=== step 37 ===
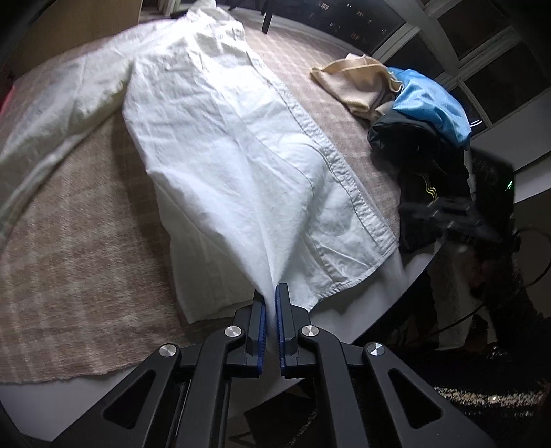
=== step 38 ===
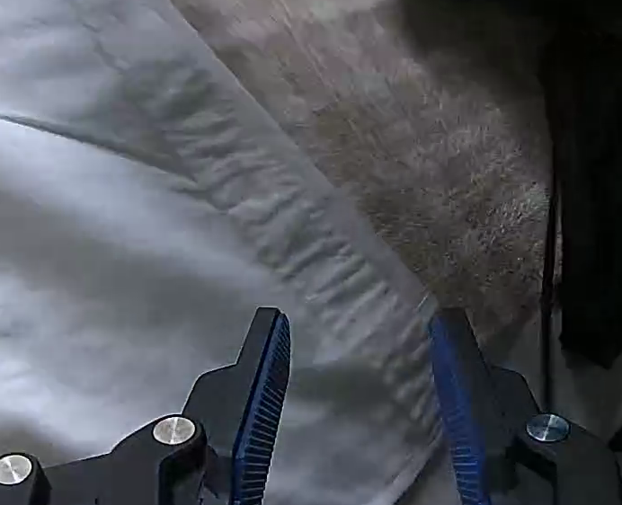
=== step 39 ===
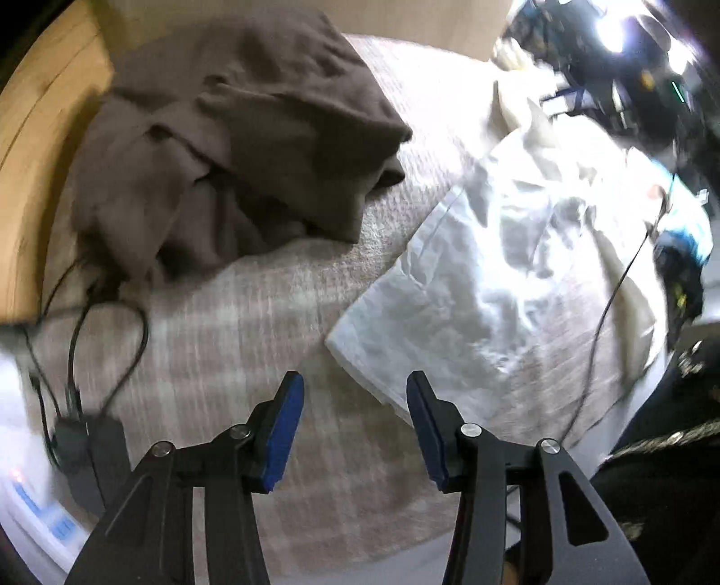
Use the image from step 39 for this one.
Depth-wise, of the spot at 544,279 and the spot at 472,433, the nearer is the spot at 472,433.
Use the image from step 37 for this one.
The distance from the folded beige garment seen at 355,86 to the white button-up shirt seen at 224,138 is 34.0 cm.
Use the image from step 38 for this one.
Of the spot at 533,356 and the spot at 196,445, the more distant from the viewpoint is the spot at 533,356.
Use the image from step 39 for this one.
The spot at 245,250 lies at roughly 19.3 cm from the camera.
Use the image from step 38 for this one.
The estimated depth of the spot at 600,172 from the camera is 20.7 cm.
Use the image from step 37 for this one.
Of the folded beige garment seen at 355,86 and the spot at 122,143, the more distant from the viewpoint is the folded beige garment seen at 355,86.
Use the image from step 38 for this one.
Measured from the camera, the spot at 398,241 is 19.1 cm away.
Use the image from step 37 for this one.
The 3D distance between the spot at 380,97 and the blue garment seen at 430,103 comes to 10.9 cm.
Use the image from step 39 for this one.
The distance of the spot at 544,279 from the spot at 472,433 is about 20.2 cm.
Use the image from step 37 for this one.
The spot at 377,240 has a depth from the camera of 19.7 cm.
